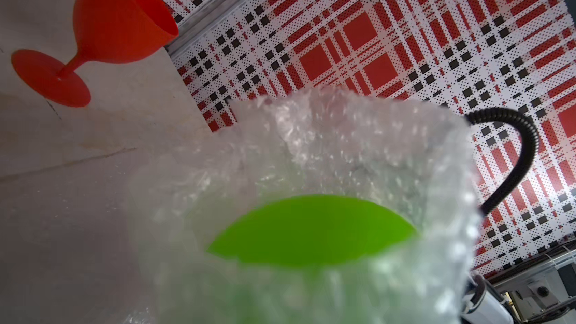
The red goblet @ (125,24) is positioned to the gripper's left.
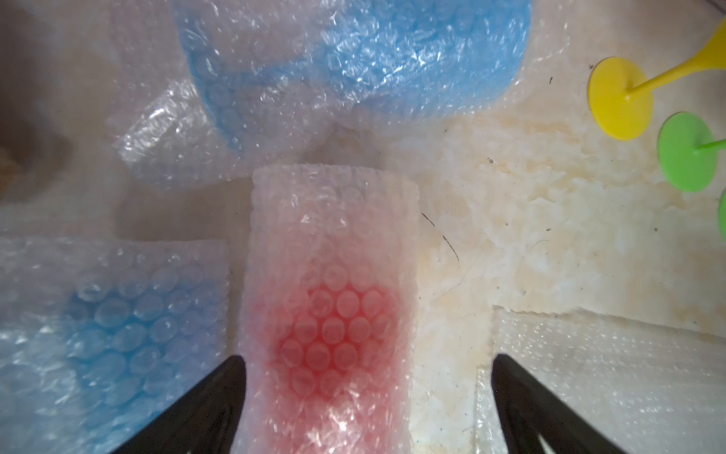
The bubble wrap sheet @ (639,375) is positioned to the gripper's right.
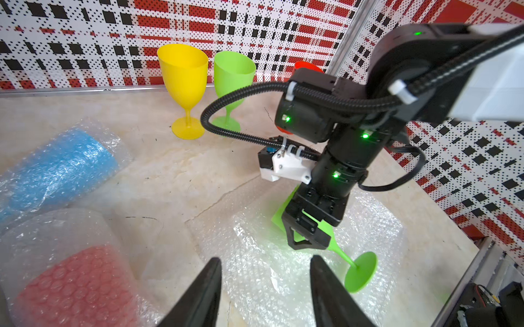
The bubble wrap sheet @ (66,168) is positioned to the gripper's left.
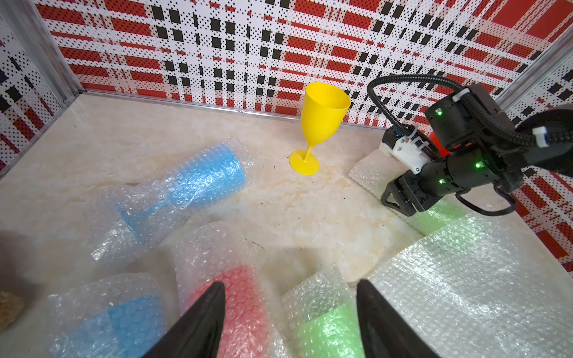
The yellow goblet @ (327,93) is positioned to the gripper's right.
